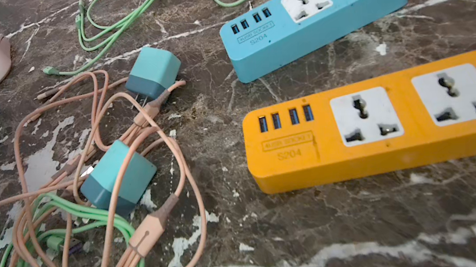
(1) how far to the orange power strip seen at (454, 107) from gripper tips in each direction
[cm] Digits only. Positive means left and down and forward.
Solution: [-14.0, -0.6, +8.7]
(2) How far forward, along the gripper's axis, is the teal charger block seen at (156, 67) from the tips of the jaws? [cm] Digits only.
Solution: 20.3
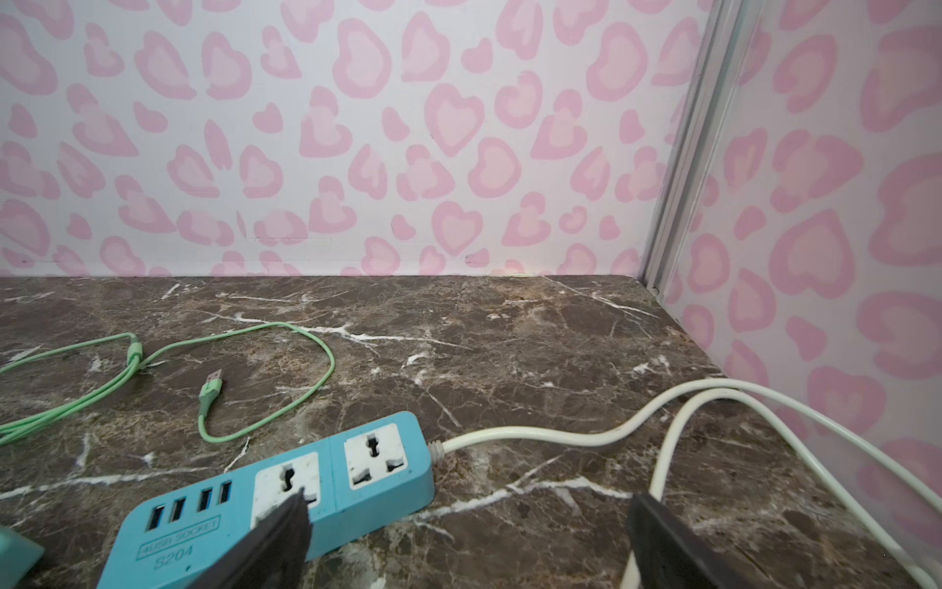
(3) How far forward, along the gripper's axis, is the blue power strip from the tips of the jaws? [cm] Digits only.
Solution: 6.9
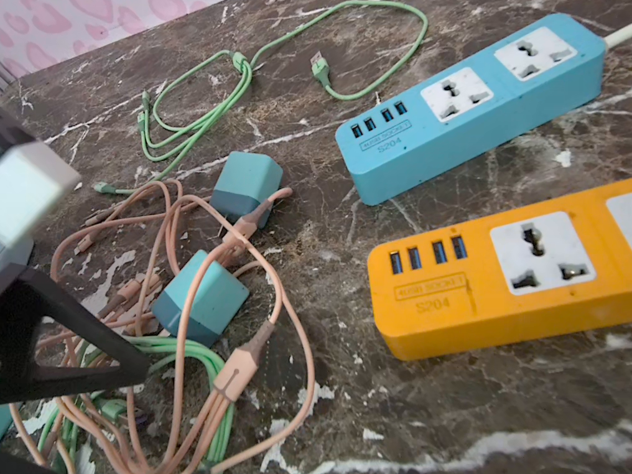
(4) How far forward, along the gripper's axis, is the teal charger block seen at (249, 181) from the tips of the jaws? [cm] Digits only.
Solution: 21.0
